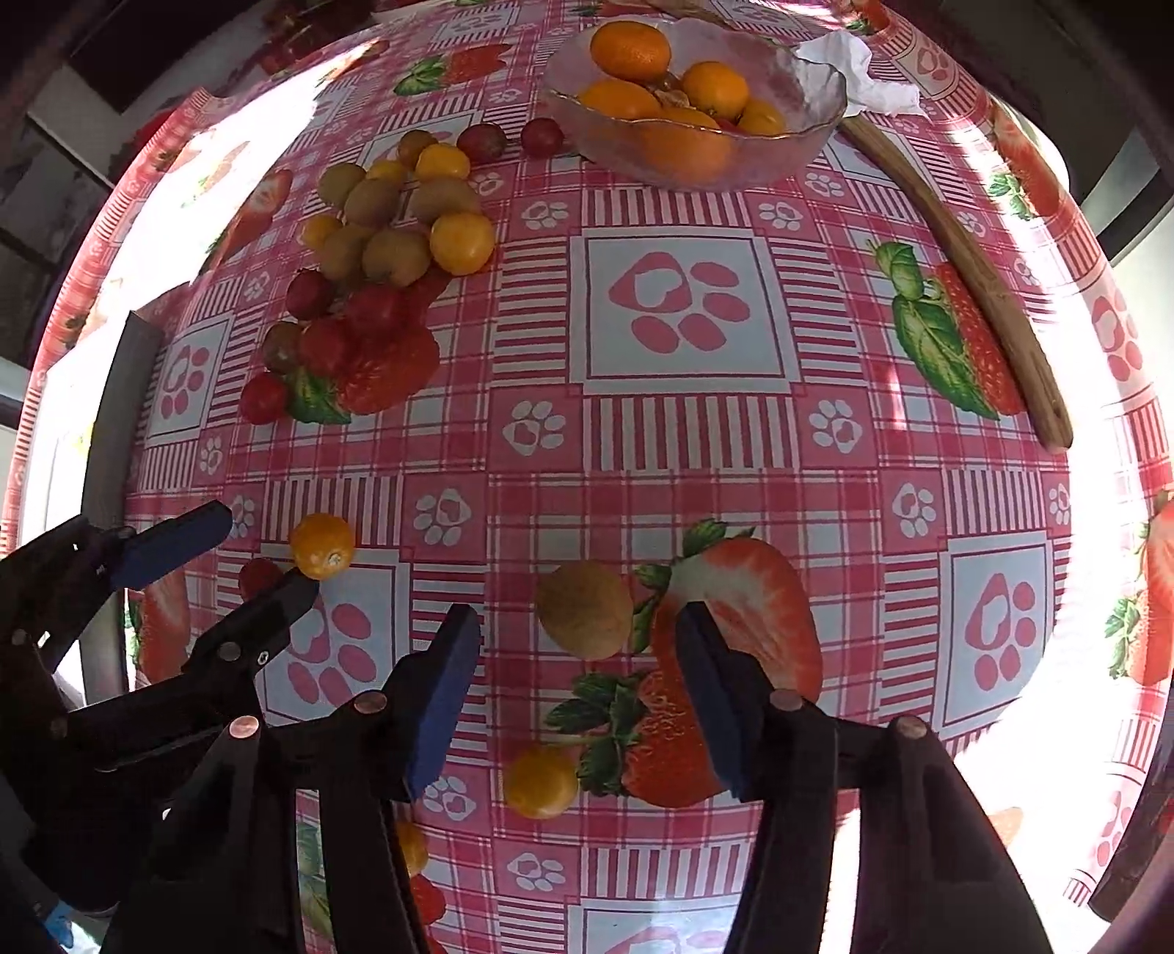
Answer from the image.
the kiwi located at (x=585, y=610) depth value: 110 mm
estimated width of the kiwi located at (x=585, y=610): 26 mm
